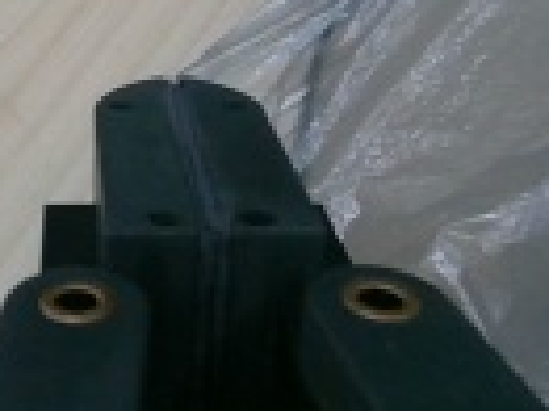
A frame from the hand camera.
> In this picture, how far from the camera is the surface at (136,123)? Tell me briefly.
Estimated at 10.3 cm.
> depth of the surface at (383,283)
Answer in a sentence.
That's 7.9 cm.
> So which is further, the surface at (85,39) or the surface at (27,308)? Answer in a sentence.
I'd go with the surface at (85,39).
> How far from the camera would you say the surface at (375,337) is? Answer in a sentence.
That's 7.1 cm.
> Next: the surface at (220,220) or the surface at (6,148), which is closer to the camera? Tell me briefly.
The surface at (220,220), it seems.
